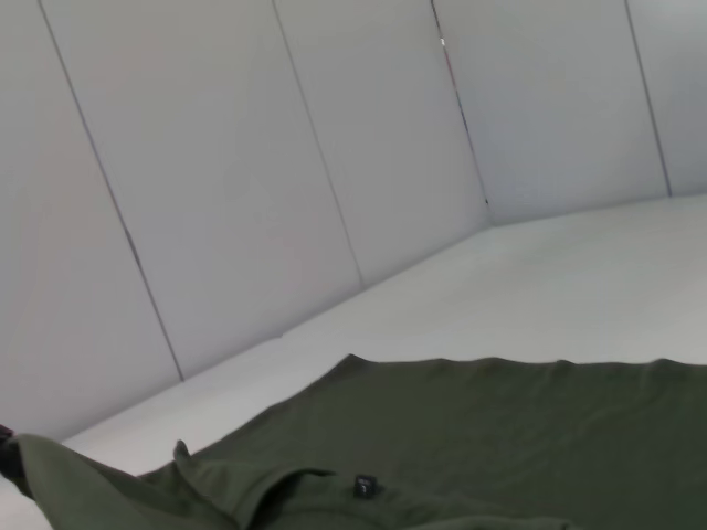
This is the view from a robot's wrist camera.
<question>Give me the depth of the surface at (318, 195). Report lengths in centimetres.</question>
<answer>115.3cm</answer>
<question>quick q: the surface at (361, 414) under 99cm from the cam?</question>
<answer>Yes</answer>
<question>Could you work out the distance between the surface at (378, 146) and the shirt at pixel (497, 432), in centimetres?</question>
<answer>83.4cm</answer>
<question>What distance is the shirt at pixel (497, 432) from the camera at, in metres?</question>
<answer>0.489m</answer>
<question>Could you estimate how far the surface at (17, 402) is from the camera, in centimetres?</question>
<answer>84.5cm</answer>
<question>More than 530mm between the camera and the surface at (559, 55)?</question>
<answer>Yes</answer>
